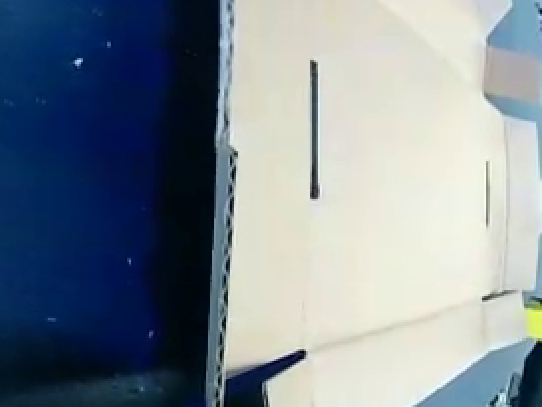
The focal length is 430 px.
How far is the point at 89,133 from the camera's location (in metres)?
0.081

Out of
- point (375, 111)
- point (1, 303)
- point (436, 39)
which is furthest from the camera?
point (436, 39)

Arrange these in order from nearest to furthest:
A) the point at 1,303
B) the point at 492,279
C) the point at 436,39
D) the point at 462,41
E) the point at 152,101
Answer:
the point at 1,303 → the point at 152,101 → the point at 436,39 → the point at 462,41 → the point at 492,279

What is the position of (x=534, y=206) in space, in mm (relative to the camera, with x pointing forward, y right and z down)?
(292, 211, -7)

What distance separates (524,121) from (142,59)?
1.045ft

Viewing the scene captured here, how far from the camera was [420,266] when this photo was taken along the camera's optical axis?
0.184 metres

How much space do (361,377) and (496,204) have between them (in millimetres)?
196

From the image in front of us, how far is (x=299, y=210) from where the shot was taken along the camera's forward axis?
12.4cm

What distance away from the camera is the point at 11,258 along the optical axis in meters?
0.069

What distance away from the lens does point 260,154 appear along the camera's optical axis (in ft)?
0.368

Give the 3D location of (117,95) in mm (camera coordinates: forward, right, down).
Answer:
(86, -32, -24)

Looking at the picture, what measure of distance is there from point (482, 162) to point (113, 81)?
0.239 metres

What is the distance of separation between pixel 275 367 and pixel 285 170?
0.057 meters

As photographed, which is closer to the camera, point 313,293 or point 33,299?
point 33,299

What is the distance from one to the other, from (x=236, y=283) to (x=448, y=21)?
0.210m

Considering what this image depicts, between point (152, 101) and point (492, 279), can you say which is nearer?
point (152, 101)

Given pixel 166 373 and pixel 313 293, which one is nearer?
pixel 166 373

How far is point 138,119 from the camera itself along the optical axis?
0.293 feet

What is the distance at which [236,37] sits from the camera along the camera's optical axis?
0.349 ft

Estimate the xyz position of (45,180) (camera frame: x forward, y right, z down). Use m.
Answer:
(0.075, -0.043, -0.006)

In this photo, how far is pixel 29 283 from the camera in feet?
0.235

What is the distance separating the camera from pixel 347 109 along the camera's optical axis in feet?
0.468
